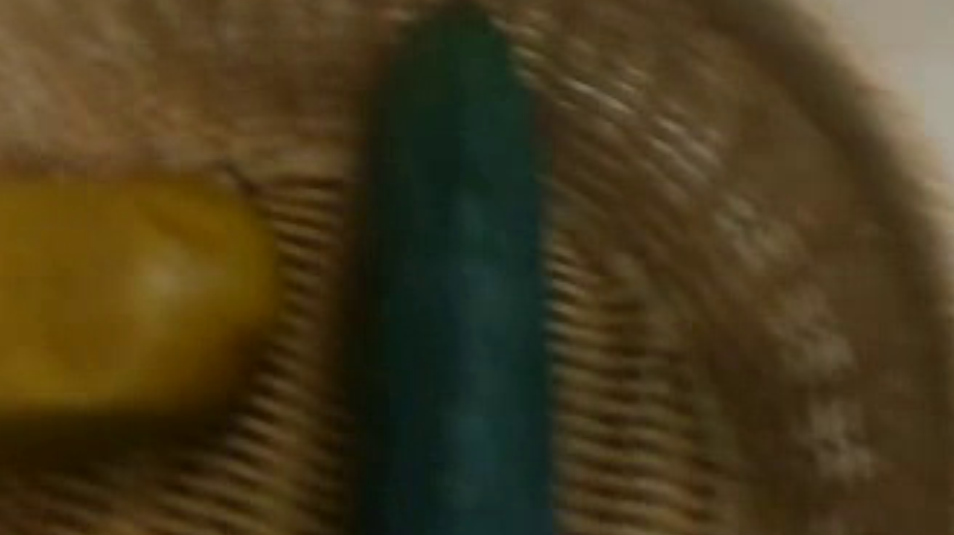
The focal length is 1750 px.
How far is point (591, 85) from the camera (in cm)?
35.4
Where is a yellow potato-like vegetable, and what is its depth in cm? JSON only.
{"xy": [18, 318], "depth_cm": 33.4}
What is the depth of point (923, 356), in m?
0.298
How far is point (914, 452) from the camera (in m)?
0.300
